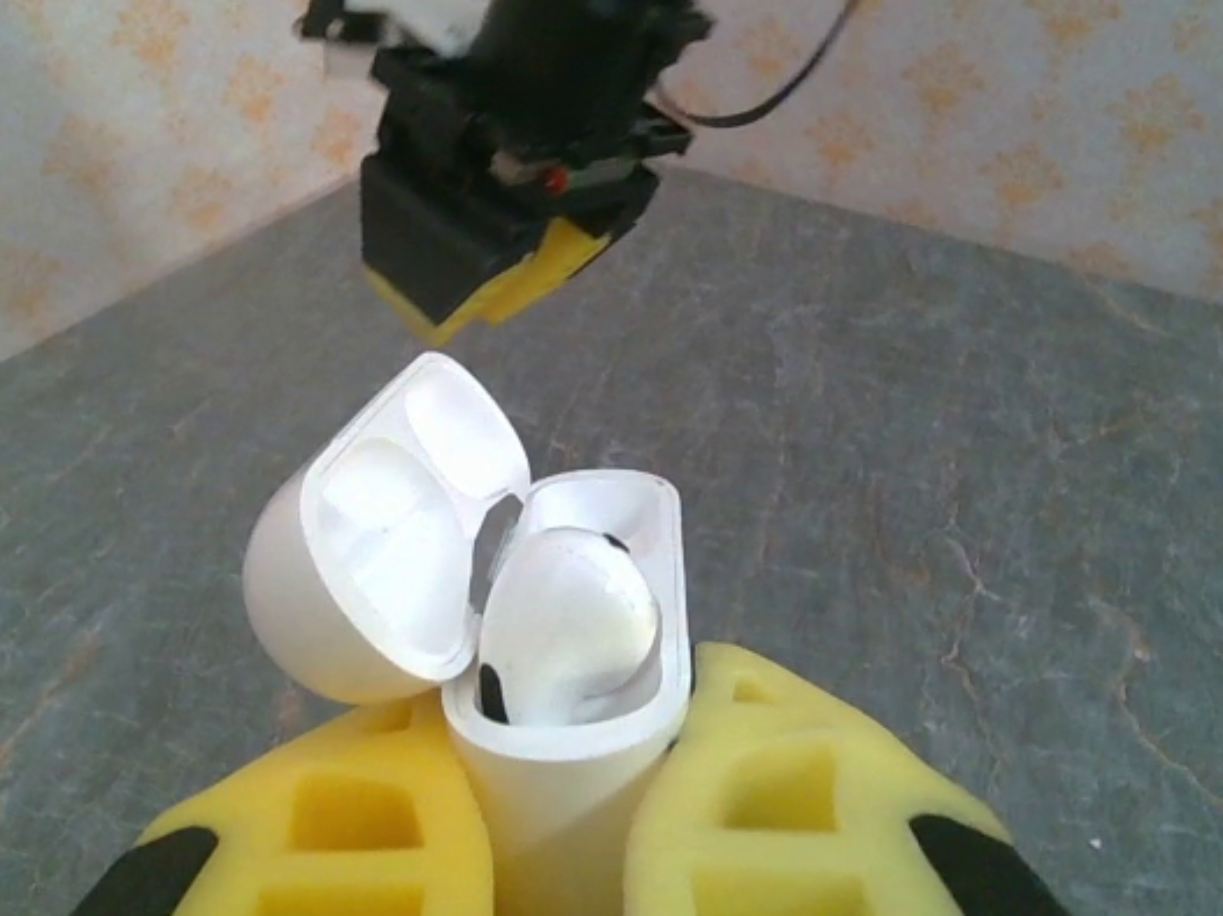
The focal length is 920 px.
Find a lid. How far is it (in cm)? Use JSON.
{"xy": [361, 545], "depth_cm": 7.7}
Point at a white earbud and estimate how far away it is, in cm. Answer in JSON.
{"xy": [573, 617], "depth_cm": 7.4}
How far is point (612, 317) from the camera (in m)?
0.603
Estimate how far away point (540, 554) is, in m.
0.077
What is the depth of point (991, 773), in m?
0.346
